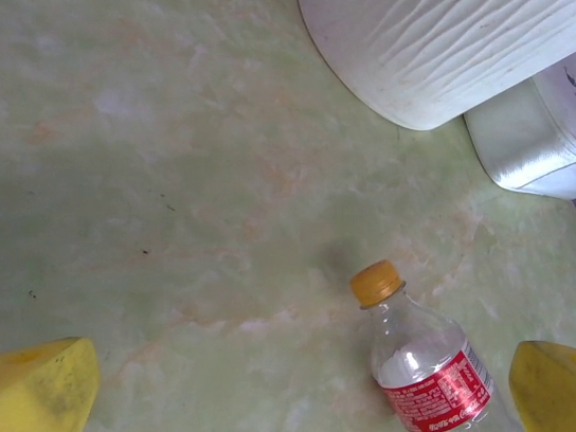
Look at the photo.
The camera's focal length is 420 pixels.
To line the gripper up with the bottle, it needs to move 7.1 centimetres right.
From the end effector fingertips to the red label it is 17.2 centimetres.
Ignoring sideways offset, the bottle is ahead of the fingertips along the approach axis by 8.5 centimetres.
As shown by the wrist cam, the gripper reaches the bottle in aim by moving down.
